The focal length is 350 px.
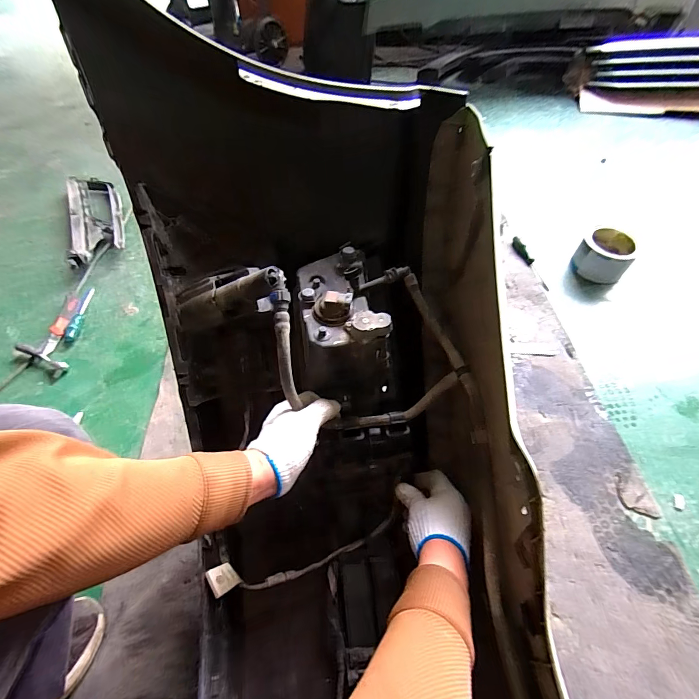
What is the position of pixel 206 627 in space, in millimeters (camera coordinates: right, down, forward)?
(-176, 343, 434)

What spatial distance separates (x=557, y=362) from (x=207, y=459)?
75.0 cm

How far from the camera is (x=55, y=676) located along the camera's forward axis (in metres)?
0.424

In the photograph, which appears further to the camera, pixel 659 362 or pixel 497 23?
pixel 497 23

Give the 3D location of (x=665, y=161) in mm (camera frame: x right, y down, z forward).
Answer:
(1165, -693, 1294)

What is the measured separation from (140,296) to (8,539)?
0.828 meters

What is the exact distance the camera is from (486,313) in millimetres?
448

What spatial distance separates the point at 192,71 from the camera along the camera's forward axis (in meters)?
0.417

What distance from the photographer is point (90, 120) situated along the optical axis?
1.491 m

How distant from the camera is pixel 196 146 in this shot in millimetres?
528

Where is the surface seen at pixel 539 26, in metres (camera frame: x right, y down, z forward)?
(0.817, -1.391, 1.512)

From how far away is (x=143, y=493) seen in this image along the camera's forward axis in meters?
0.298

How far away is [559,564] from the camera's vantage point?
565 mm

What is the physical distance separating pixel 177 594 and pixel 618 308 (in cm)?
113.0

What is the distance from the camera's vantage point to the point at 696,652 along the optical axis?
0.500m

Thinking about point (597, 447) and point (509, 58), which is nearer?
point (597, 447)

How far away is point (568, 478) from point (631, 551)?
5.20 inches

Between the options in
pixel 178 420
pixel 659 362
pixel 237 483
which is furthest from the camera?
pixel 659 362

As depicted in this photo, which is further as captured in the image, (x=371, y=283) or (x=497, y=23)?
(x=497, y=23)

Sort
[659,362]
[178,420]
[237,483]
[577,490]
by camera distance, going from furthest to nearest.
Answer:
[659,362], [178,420], [577,490], [237,483]

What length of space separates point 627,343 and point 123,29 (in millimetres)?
1073

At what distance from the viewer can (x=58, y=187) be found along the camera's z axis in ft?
4.005

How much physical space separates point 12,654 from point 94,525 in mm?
152
